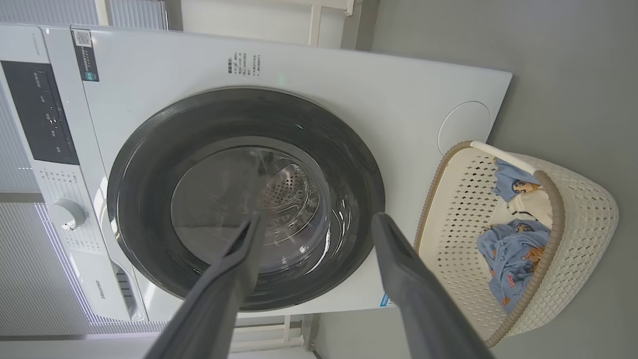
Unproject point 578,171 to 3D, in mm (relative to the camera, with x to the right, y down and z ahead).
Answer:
(364, -11, 385)

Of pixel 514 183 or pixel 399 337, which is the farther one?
pixel 399 337

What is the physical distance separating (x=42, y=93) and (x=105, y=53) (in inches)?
4.45

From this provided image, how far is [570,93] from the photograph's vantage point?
0.39 metres

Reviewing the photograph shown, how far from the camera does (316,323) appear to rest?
1718 mm

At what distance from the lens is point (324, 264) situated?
1.789 ft

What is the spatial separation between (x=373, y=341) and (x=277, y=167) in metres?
0.85

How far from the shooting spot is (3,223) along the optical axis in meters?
1.25

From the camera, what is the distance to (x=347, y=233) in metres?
0.52

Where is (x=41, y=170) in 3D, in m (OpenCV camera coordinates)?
(-0.428, -0.013, 0.391)

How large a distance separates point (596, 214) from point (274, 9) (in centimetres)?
113.6

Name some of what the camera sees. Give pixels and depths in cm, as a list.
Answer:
- white washing machine [344, 87]: 41.7 cm
- light-blue printed clothes [510, 254]: 40.4 cm
- cream basket [588, 210]: 30.9 cm
- round knob [66, 213]: 41.5 cm

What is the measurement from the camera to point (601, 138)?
35.6 centimetres

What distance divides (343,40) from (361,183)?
92.8cm

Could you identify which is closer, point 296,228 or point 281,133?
point 281,133

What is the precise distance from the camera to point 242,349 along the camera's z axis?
5.783 ft

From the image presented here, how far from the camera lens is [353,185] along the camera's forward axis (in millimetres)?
465

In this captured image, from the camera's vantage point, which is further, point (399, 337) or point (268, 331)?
point (268, 331)
